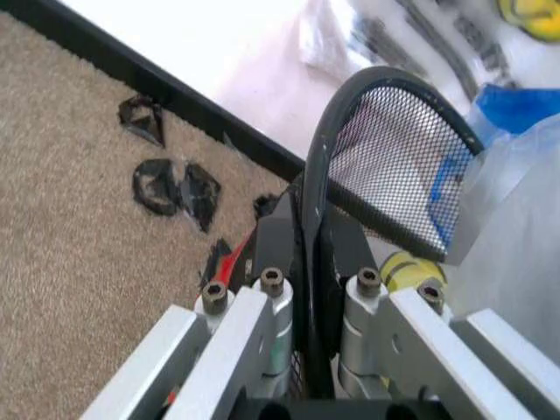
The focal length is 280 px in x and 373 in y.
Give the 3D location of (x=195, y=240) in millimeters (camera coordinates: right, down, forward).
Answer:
(-115, 27, 394)

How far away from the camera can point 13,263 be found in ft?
0.92

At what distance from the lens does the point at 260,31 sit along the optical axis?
322 mm

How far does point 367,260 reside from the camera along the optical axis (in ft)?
0.33

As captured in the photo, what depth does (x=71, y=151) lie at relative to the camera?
1.090 ft

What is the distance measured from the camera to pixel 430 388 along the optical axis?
6.4 cm

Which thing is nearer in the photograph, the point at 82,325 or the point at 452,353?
the point at 452,353

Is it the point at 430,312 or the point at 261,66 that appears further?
the point at 261,66

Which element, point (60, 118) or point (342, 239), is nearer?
point (342, 239)

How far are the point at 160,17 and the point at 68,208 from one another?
0.19 meters

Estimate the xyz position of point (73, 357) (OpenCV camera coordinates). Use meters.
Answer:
(-0.210, 0.110, 0.289)

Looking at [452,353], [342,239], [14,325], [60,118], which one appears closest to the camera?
[452,353]

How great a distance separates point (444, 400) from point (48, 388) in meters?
0.35

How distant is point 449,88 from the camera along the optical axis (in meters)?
0.34

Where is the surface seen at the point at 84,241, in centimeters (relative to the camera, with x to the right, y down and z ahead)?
(-22.0, 2.3, 31.9)

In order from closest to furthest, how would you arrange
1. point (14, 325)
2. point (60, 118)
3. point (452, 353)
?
point (452, 353) < point (14, 325) < point (60, 118)

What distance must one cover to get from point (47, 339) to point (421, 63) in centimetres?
45.8

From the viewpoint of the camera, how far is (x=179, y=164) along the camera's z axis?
0.41 meters

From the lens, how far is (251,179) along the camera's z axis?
47.2 cm

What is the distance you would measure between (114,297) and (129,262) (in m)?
0.03

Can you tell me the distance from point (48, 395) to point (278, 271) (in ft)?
1.01

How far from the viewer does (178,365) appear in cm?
7.0

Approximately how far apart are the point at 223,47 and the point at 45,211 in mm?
240
